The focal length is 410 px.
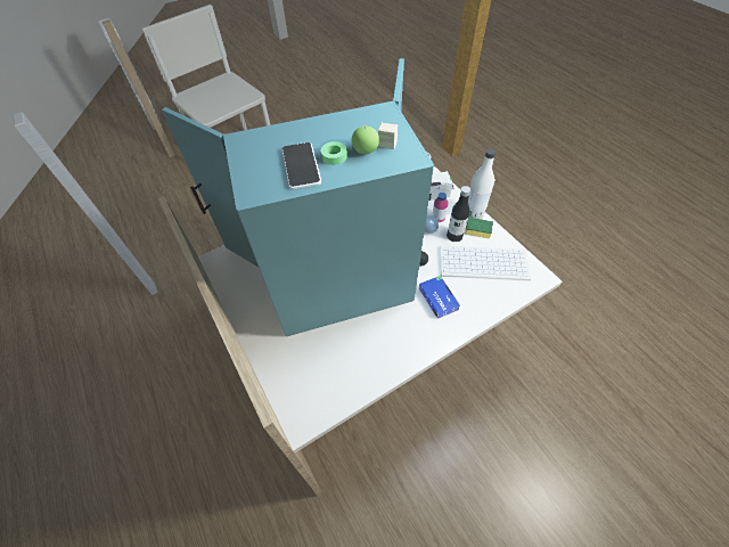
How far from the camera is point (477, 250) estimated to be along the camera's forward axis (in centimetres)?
146.0

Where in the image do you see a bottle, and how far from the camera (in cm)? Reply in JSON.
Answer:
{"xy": [459, 217], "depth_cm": 139.8}

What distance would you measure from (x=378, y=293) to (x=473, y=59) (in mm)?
1744

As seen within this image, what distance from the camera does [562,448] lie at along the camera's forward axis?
1734 mm

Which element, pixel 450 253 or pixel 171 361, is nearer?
pixel 450 253

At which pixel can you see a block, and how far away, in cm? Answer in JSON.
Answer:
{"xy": [387, 136], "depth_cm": 91.7}

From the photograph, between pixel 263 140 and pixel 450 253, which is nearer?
pixel 263 140

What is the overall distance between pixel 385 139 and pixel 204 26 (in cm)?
210.8

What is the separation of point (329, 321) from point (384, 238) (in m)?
0.382

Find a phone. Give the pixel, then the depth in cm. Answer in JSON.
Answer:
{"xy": [301, 165], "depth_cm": 90.4}

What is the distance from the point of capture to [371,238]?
1.040 meters

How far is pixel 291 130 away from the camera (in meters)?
0.993

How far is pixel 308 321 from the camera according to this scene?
49.77 inches

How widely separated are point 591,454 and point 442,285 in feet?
3.467

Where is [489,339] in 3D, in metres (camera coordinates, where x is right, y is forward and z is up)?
(0.615, 2.035, -0.323)

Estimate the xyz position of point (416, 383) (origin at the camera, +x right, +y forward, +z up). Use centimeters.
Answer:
(24.0, 191.2, -50.9)

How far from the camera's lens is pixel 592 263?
2.287m

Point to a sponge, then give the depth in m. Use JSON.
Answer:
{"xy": [478, 228], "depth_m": 1.492}

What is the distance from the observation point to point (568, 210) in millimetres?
2527

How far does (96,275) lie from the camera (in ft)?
7.604

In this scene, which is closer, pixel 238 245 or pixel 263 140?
pixel 263 140
